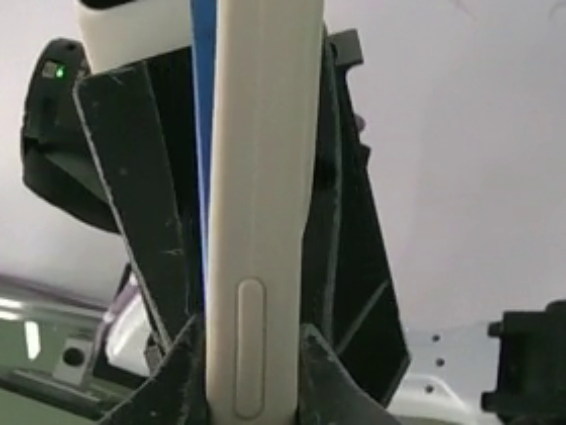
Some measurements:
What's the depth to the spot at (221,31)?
10.0 centimeters.
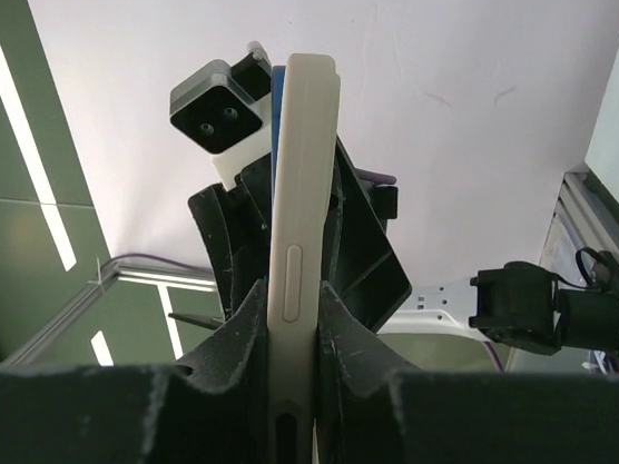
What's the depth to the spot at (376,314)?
21.5 centimeters.
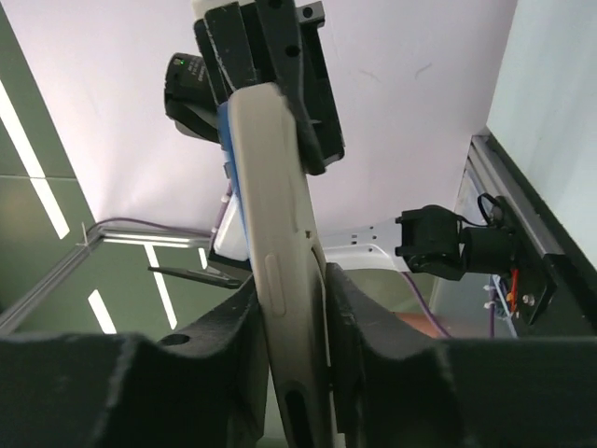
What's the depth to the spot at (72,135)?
84.0 centimeters.
